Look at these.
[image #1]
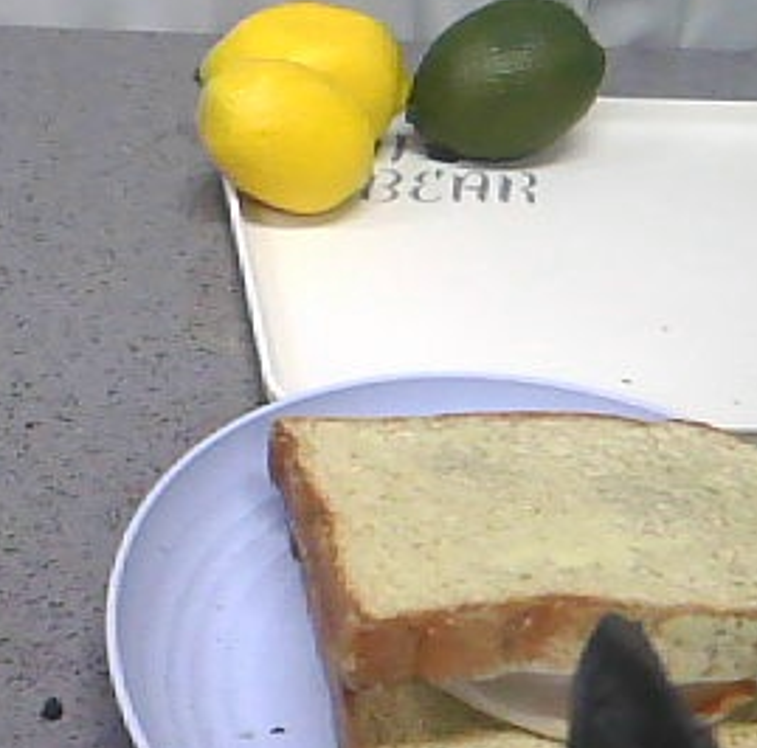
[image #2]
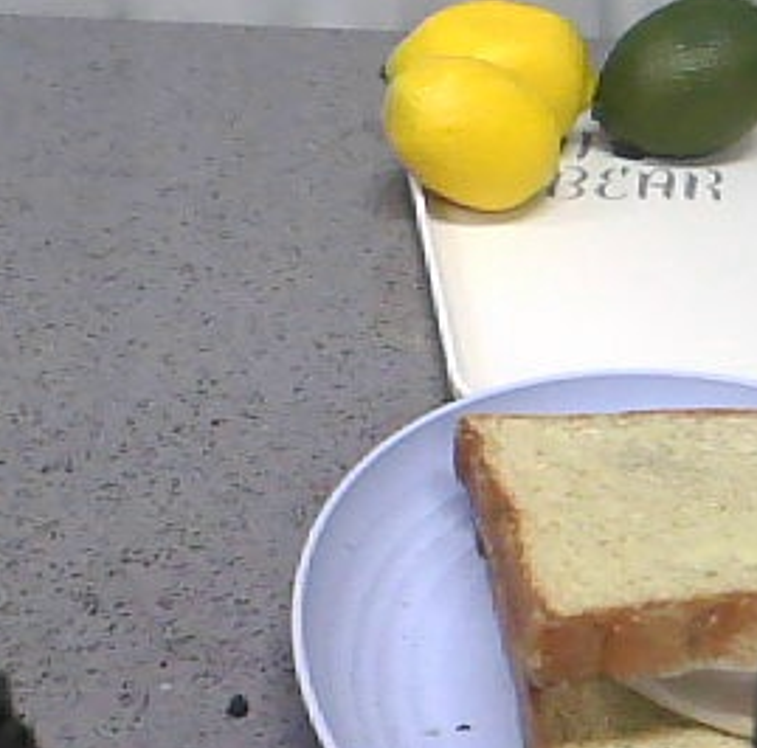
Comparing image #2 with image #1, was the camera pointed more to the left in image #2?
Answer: yes
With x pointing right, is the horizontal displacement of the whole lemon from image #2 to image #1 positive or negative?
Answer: negative
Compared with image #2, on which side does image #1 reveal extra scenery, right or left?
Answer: right
